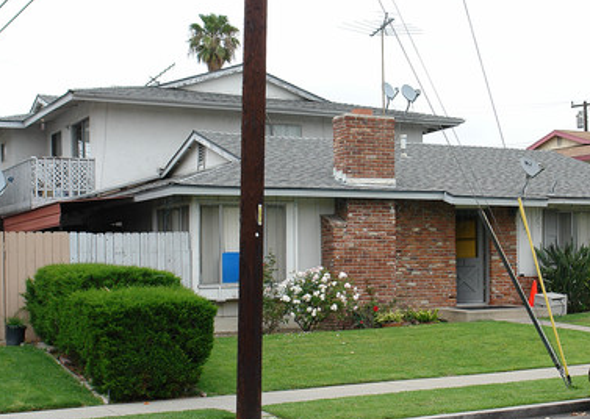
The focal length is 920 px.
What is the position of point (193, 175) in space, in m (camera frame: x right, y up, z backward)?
(-2.14, 0.71, -19.67)

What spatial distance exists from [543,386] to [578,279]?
1034 centimetres

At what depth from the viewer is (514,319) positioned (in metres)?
20.4

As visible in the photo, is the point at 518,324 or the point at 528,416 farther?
the point at 518,324

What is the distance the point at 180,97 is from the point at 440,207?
30.6 ft

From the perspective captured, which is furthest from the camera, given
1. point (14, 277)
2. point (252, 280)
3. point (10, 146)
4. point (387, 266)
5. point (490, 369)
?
point (10, 146)

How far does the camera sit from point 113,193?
24.0 meters

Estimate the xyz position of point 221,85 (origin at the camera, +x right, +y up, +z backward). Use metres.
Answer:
(-2.40, 4.08, -30.41)

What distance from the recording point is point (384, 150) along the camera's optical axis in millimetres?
20780

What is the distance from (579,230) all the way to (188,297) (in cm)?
1453

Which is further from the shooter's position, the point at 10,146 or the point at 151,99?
the point at 10,146

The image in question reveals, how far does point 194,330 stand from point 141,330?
2.29ft

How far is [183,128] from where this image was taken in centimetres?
2775

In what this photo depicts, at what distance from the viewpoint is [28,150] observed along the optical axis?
3179 cm

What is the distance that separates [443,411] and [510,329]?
26.6 feet

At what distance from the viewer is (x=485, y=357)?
1512cm

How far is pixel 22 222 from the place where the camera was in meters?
25.3

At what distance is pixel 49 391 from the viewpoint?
1228cm

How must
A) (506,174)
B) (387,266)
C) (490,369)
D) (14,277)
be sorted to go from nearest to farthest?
(490,369) < (14,277) < (387,266) < (506,174)

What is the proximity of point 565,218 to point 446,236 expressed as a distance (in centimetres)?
395

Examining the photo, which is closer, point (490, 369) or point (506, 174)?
point (490, 369)

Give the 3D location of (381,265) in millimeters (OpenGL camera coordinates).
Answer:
(1889, -1218, -20204)

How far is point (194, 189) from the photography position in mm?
18196
